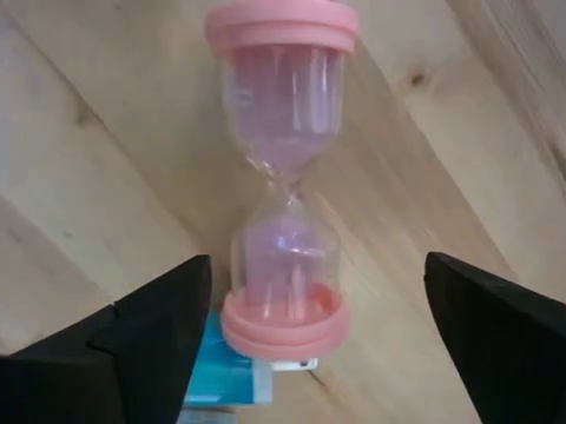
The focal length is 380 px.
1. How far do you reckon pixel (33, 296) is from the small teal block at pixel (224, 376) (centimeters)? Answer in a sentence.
The distance from pixel (33, 296) to the small teal block at pixel (224, 376) is 8 cm.
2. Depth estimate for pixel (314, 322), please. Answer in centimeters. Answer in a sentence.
The image puts pixel (314, 322) at a depth of 12 cm.
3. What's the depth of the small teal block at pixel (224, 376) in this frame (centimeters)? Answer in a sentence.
The small teal block at pixel (224, 376) appears at a camera distance of 14 cm.
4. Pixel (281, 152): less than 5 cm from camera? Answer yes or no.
no
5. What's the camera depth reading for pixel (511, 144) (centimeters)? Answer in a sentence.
The camera sees pixel (511, 144) at a depth of 15 cm.
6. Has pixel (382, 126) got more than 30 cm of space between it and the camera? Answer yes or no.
no
